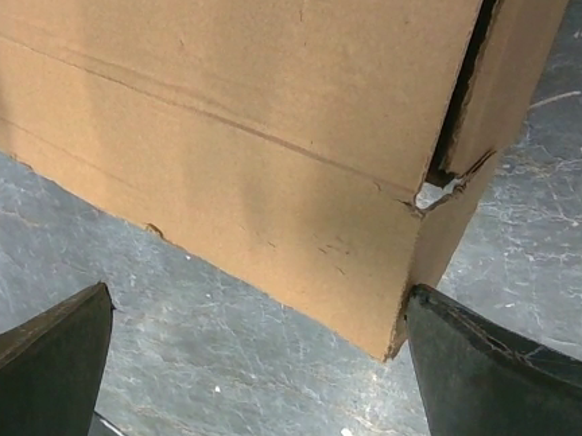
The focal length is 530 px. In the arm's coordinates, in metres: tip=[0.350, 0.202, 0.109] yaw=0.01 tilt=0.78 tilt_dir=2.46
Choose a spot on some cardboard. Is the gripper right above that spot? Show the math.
Cardboard: pixel (249, 82)
Where the gripper would land: (293, 273)
Error right in the picture ≈ -0.011 m
Error up in the picture ≈ 0.056 m
Picture right, in the arm's axes = (cos(yaw), sin(yaw)) = (cos(0.01), sin(0.01)) = (1.000, 0.010)
Picture up, in the arm's axes = (-sin(yaw), cos(yaw)) = (-0.010, 1.000)
Move = error right * picture right + error up * picture up = -0.011 * (1.000, 0.010) + 0.056 * (-0.010, 1.000) = (-0.012, 0.056) m
Target = tip + move = (0.350, 0.202) + (-0.012, 0.056) = (0.338, 0.258) m
Length of the move = sqrt((-0.012)^2 + 0.056^2) = 0.057 m
Lined up (within 0.02 m)? 0.057 >= 0.02, so no
